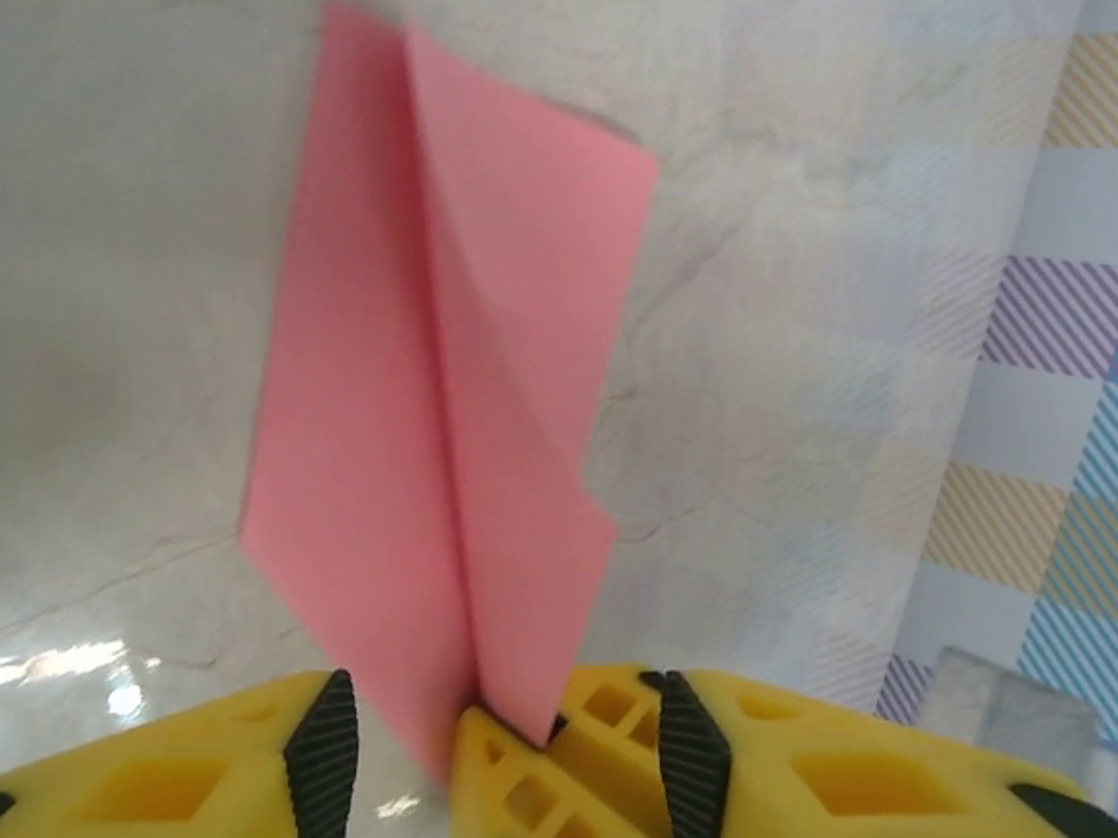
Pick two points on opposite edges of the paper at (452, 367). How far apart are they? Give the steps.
Physical size ≈ 14.2 cm
Edge pixels: (397, 732), (496, 81)
Size in the image = sqrt((496 - 397)^2 + (732 - 81)^2) = 658 px
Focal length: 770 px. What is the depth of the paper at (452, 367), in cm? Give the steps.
Distance from the camera = focal length * physical size / size in the image = 770 * 14.2 / 658 = 16.6 cm
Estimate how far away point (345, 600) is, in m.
0.155
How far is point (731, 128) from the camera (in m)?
0.222
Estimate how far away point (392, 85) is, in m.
0.133
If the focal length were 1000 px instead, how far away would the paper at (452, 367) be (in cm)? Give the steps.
Distance from the camera = focal length * physical size / size in the image = 1000 * 14.2 / 658 = 21.6 cm
